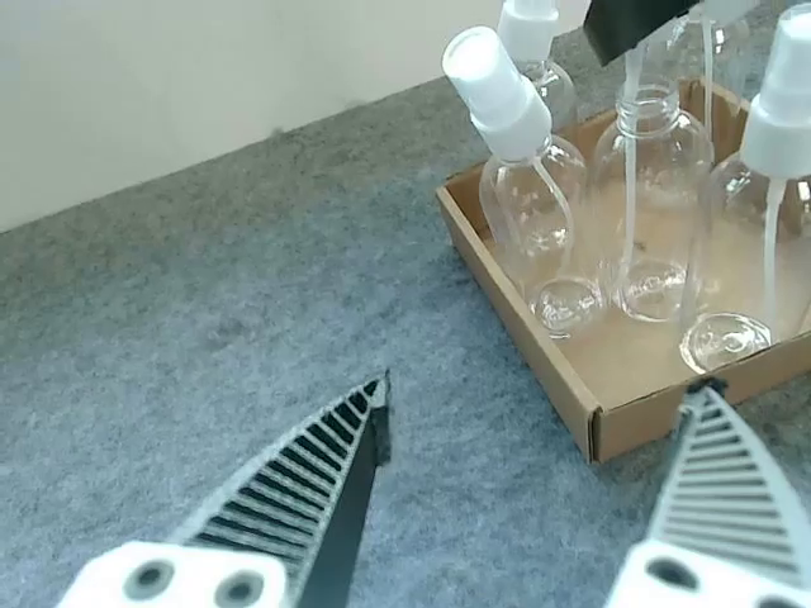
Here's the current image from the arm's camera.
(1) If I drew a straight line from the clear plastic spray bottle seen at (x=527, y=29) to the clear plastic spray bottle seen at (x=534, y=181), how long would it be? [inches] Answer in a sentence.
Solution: That's roughly 2.3 inches.
